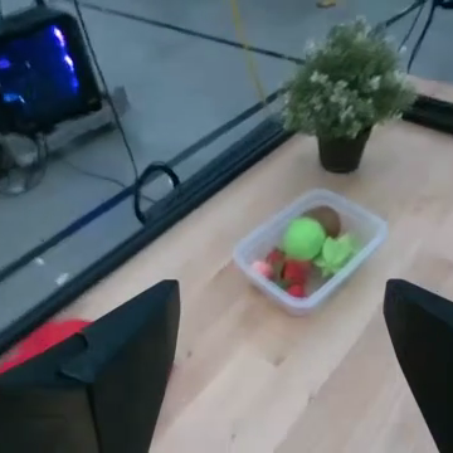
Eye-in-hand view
**Determine the physical width of the bright green leafy toy vegetable near (339,249). In cm, please. Digits only.**
3.5

**I want to know how far the bright green leafy toy vegetable near (339,249) is from the camera. In cm, please. Digits only.**
48.4

